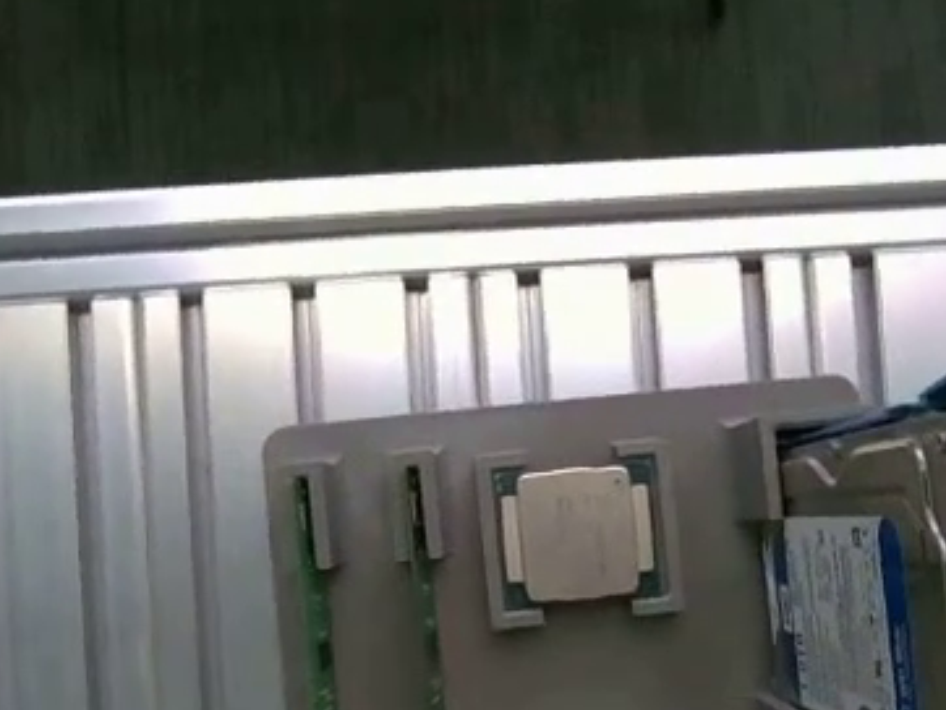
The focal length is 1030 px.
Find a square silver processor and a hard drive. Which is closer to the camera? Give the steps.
Square silver processor: pixel (581, 554), depth ≈ 34.1 cm
Hard drive: pixel (923, 554), depth ≈ 22.6 cm
Compare the depths: 22.6 < 34.1
Closer to the camera: hard drive
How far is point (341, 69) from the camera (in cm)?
122.3
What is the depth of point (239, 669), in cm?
35.7
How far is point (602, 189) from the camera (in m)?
0.367
